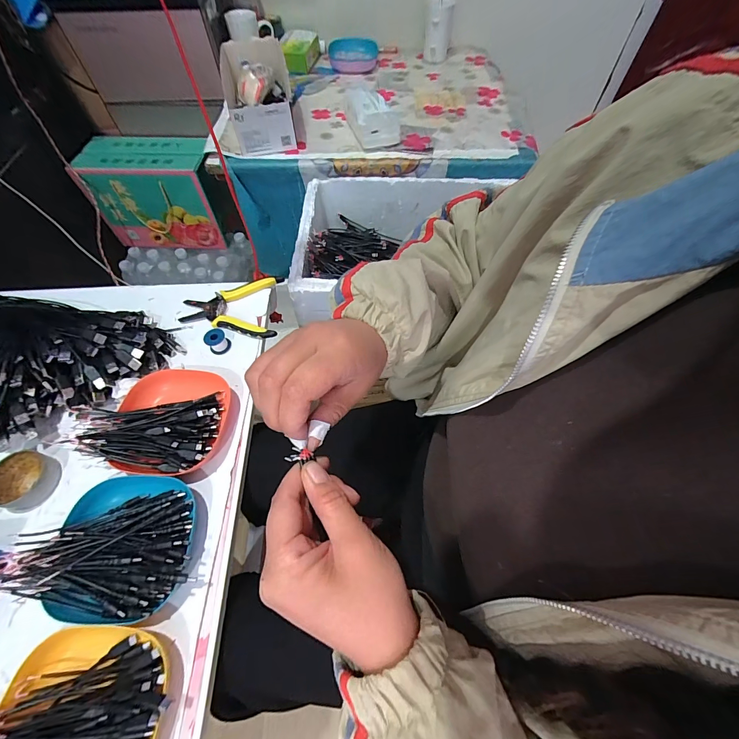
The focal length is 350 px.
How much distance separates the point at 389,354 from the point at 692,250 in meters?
0.185

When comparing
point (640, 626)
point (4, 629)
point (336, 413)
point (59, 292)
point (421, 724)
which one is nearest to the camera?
point (640, 626)

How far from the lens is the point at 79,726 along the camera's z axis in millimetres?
291

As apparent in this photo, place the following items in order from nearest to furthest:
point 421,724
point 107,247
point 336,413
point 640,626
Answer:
point 640,626
point 421,724
point 336,413
point 107,247

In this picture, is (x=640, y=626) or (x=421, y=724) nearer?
(x=640, y=626)

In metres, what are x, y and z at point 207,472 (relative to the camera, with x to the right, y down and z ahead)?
(-0.197, 0.125, 0.421)

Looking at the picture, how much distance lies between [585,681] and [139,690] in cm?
35.8

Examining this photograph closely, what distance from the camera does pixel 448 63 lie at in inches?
39.46

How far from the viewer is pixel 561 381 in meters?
0.217

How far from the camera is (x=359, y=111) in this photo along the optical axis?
0.696 m

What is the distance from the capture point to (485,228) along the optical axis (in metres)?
0.333

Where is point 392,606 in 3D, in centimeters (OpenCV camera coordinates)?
(1.2, 12.6, 18.4)

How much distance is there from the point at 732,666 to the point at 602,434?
0.314 ft

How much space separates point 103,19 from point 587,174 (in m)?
1.100

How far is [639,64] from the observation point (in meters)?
1.324

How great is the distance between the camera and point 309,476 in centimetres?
22.1

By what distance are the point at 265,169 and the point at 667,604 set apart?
2.884 ft

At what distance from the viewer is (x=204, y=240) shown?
1.015 meters

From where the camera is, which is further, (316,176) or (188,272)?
(188,272)

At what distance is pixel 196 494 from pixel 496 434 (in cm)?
35.2

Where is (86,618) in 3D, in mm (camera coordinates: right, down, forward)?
(-268, 236, 327)

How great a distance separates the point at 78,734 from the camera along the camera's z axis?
0.287 meters

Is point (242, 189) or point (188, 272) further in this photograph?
point (188, 272)
